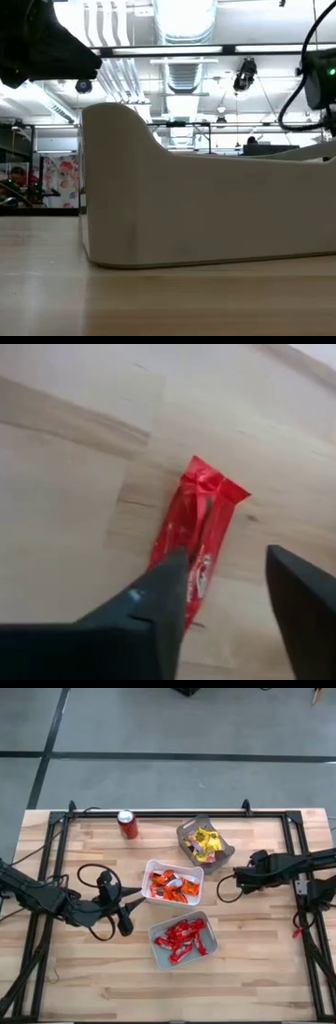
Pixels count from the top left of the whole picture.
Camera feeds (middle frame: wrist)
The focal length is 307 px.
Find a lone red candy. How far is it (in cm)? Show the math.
Pixel: (192, 535)
Edges: (160, 530), (217, 555)
Apparent size = √((217 − 160)² + (555 − 530)²) = 62 px
True size ≈ 3.0 cm
Depth = focal length × true size ÷ apparent size = 307 × 3.0 ÷ 62 = 14.9 cm
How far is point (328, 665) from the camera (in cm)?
6.8
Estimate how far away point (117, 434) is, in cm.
14.2
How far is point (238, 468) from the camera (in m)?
0.161
